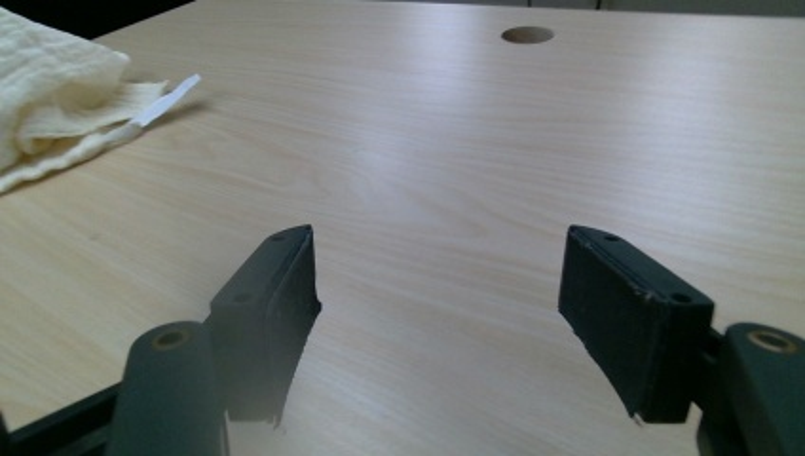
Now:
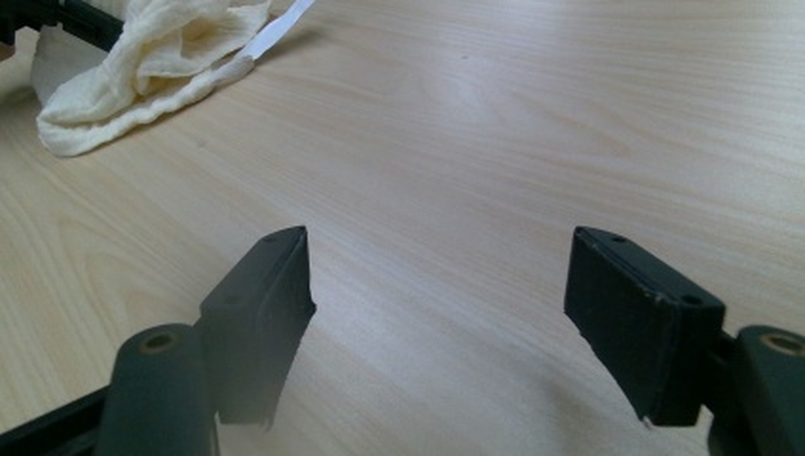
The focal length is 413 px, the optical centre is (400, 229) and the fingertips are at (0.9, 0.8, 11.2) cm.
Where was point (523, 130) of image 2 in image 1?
[401, 216]
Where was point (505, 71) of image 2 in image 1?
[385, 162]
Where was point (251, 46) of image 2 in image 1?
[140, 115]
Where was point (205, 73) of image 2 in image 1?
[94, 135]
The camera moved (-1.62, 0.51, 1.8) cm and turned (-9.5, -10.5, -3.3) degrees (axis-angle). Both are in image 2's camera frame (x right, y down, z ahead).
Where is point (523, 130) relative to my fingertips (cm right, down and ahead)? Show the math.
In image 1: (401, 216)
Lens distortion: small
Corrected for the turn = (401, 216) rotated by (9.5, 10.5, 3.3) degrees = (481, 148)
Disparity in x = 481 - 523 = -42 px
Pixels from centre = 481 - 400 = 81 px
Depth = (focal length * move right - pixels from centre * move ahead) / disparity = (413 * (-1.62) - 81 * 1.8) / (-42) = (-669.06 - 145.8) / (-42) = -814.86 / (-42) = 19.4 cm
Right of the camera = (x - centre x) * depth / focal length = (523 - 400) * 19.4 / 413 = 5.8 cm
Down from the camera = (y - centre y) * depth / focal length = (130 - 229) * 19.4 / 413 = -4.7 cm
Offset = (right, down, depth) - fingertips = (5.8, -4.7, 19.4) - (0.9, 0.8, 11.2) = (4.9, -5.5, 8.2) cm
Between the fingers? no
